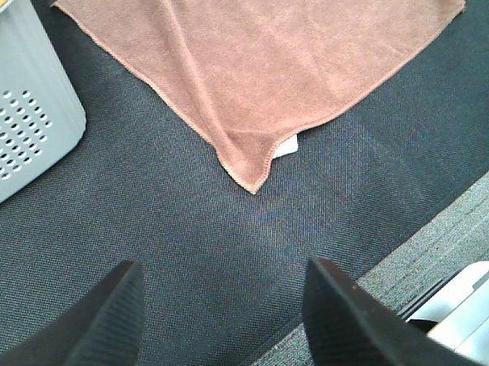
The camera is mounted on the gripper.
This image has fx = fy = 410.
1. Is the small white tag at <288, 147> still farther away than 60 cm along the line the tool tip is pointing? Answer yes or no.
no
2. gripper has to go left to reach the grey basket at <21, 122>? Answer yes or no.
yes
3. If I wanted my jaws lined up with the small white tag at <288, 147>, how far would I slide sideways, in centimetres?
6.5 to the right
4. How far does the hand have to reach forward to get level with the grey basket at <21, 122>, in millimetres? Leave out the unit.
205
